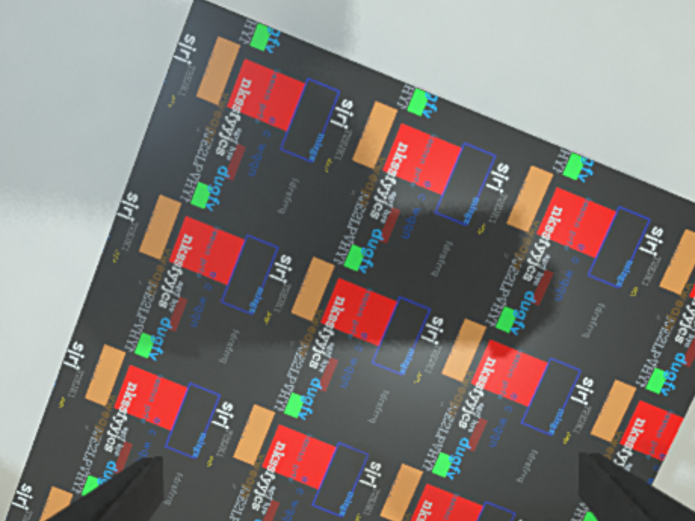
camera-to-box at 372,345 distance: 23 cm
spatial distance the surface at 636,65 to the box at 372,345: 21 cm
depth margin the surface at 636,65 over the surface at 308,148: 8 cm
